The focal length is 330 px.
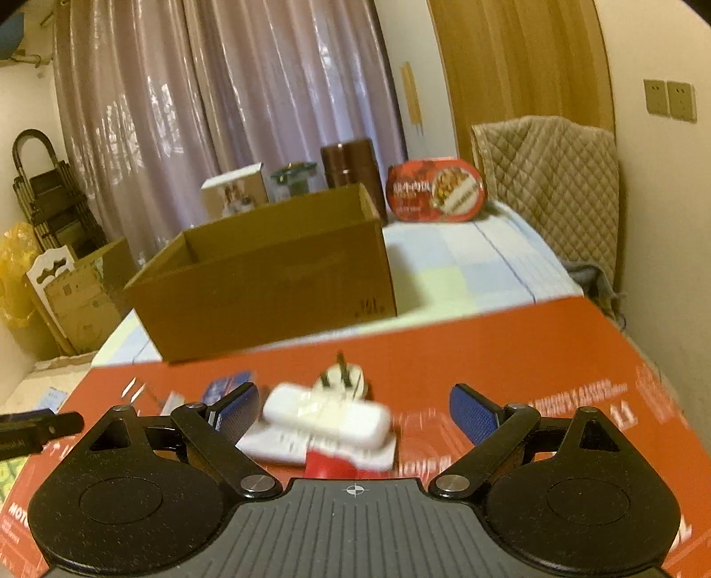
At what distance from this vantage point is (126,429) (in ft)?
0.219

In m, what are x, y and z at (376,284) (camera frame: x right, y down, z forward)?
(0.023, -0.026, 0.377)

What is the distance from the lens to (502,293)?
0.400 meters

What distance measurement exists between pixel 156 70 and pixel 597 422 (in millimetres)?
1933

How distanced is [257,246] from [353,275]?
26.3 cm

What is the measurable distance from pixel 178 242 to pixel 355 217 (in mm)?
308

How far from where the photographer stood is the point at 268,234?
1.788 feet

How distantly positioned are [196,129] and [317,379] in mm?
1566

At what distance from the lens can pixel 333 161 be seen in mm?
619

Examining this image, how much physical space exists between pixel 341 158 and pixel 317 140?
921mm

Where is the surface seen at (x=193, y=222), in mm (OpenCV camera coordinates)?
(-861, -451, 1580)

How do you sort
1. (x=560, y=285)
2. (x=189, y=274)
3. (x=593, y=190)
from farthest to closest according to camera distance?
(x=593, y=190) > (x=560, y=285) > (x=189, y=274)

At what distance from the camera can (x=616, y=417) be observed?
8.19 inches

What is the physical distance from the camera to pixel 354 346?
14.92 inches

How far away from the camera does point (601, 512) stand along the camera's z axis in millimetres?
39

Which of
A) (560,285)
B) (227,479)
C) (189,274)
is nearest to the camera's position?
(227,479)

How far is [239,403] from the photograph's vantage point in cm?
10.7

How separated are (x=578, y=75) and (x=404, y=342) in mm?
828

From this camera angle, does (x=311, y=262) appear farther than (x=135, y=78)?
No

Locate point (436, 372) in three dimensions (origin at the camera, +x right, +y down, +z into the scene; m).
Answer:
(0.079, 0.064, 0.316)

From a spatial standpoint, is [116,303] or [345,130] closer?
[116,303]

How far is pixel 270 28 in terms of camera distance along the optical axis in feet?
3.510
